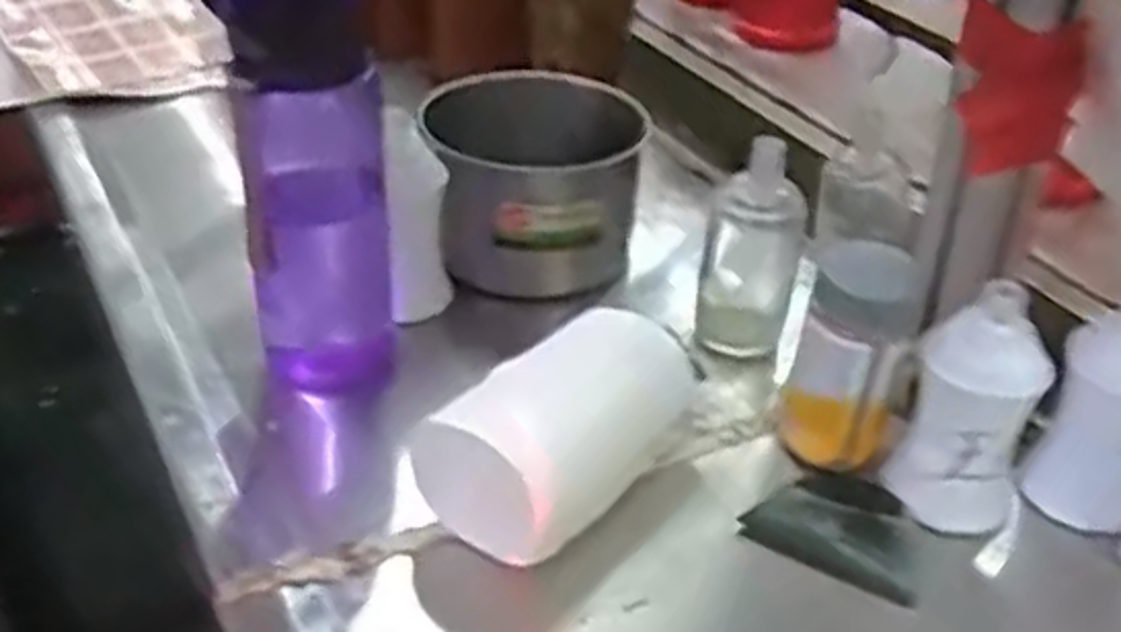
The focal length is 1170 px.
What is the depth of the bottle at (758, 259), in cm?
66.9
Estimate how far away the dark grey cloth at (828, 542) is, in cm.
55.0
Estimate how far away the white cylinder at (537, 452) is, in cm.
55.5
